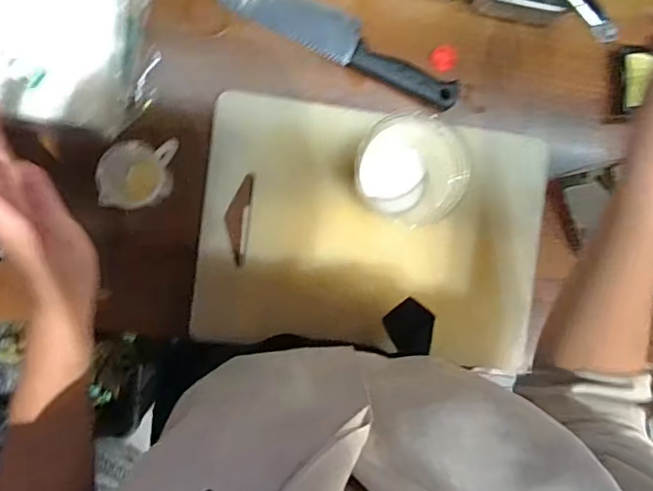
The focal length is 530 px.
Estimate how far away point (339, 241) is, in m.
0.53
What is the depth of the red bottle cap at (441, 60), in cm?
55.8
